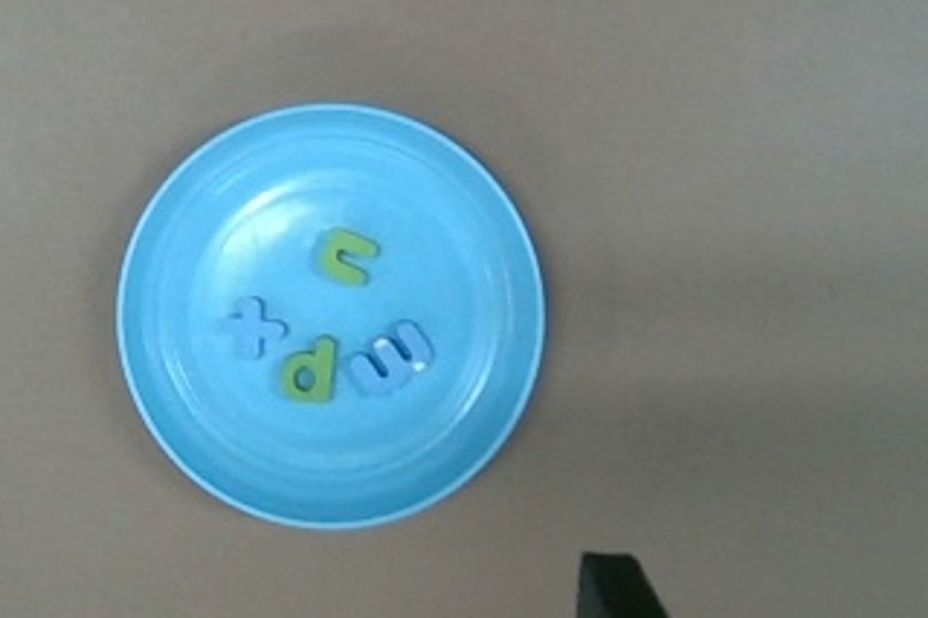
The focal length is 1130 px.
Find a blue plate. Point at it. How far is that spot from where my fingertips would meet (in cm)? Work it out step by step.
Where the fingertips would meet: at (246, 617), depth ≈ 16.4 cm
Blue plate: at (329, 279), depth ≈ 54.7 cm
Ahead = object depth - fingertip depth = 54.7 - 16.4 = 38.3 cm
Right of the fingertips ≈ 1.6 cm
Down from the fingertips ≈ -2.0 cm
Straight-line distance = √(ahead² + right² + down²) = √(38.3² + 1.6² + (-2.0)²) = 38.4 cm
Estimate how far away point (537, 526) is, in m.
0.55
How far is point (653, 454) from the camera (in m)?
0.55
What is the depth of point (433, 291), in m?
0.55
